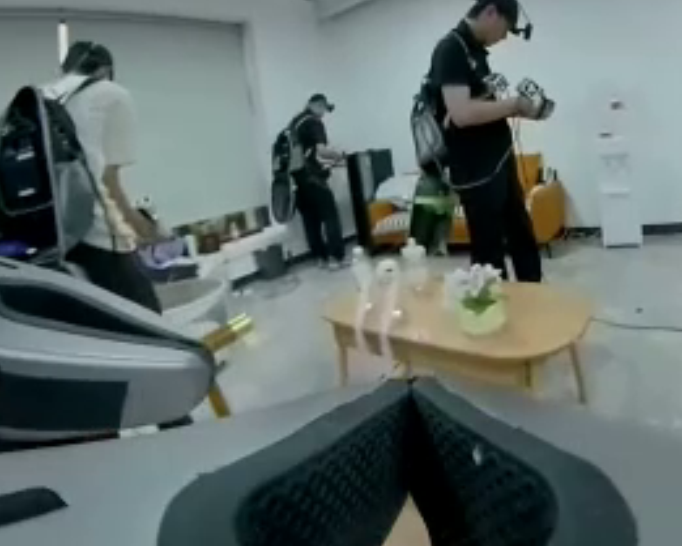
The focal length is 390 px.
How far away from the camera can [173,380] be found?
0.142 meters

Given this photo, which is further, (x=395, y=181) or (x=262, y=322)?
(x=395, y=181)

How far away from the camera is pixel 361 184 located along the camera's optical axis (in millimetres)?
3845

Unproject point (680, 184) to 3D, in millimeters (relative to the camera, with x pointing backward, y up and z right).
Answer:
(-2275, 576, 2547)

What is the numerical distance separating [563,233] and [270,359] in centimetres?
253.8

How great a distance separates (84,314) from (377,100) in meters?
4.156

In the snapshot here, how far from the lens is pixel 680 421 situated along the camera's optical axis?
101.4cm

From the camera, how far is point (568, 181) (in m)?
2.887

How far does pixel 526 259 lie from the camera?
5.324 ft

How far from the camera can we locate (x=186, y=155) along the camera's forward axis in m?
3.460

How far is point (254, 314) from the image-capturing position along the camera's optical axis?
9.859 feet

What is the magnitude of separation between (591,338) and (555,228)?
153.2 cm

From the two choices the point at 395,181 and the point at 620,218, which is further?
the point at 395,181

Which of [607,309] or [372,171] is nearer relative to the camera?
[607,309]

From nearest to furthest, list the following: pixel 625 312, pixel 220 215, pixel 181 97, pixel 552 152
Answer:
1. pixel 625 312
2. pixel 552 152
3. pixel 181 97
4. pixel 220 215

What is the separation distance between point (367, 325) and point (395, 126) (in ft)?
10.033

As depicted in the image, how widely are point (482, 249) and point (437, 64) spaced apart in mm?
774

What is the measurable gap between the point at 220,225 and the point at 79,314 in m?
3.832

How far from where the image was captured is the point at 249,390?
1998 millimetres

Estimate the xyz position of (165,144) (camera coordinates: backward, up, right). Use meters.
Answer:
(-3.319, 1.073, -1.579)

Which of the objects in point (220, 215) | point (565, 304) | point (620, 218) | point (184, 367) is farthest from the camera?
point (220, 215)

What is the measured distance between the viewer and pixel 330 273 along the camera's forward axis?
3.667 m

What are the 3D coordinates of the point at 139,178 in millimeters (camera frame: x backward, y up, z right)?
(-3222, 741, -1736)
